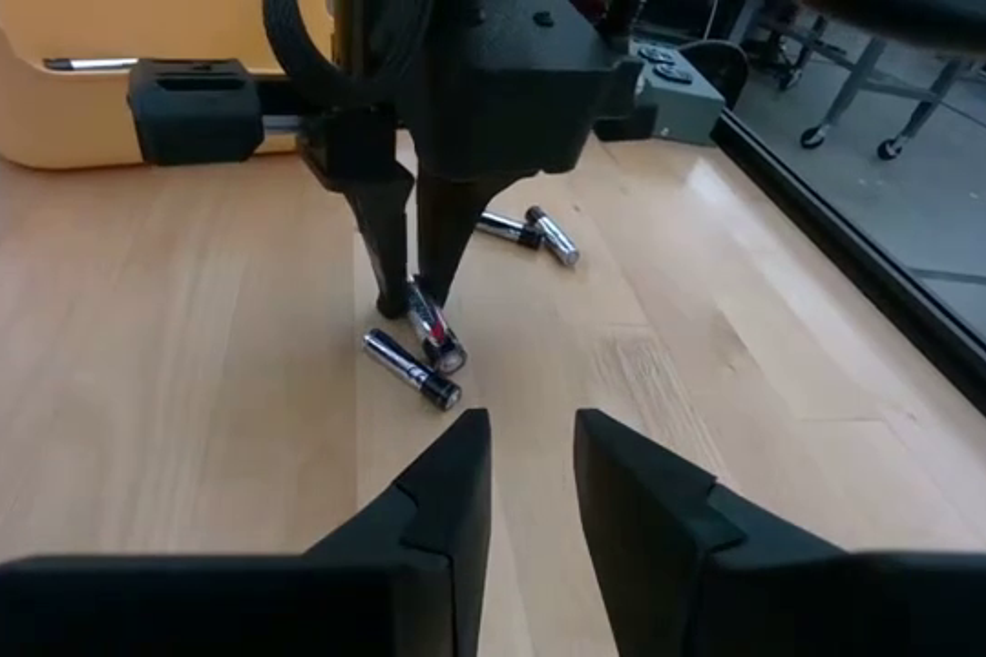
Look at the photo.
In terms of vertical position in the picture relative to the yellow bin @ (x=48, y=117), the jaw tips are further down.
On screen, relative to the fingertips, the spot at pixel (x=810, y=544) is lower.
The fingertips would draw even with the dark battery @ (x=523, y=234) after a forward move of 21.5 centimeters.
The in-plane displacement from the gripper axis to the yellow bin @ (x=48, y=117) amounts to 19.7 centimeters to the left and 5.3 centimeters up.
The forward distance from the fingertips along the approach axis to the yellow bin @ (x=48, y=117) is 17.7 centimeters.
